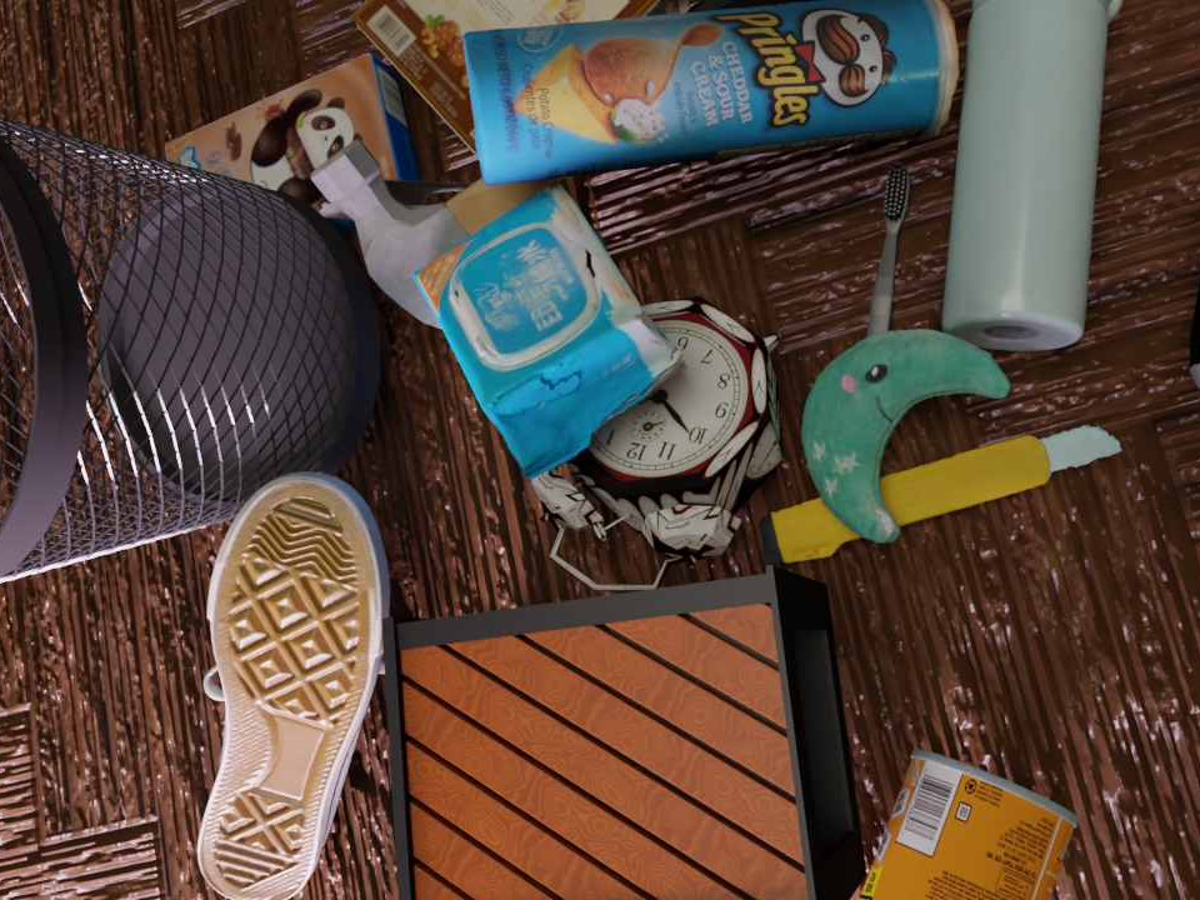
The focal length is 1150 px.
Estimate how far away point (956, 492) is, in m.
0.55
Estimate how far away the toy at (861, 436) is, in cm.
55.1
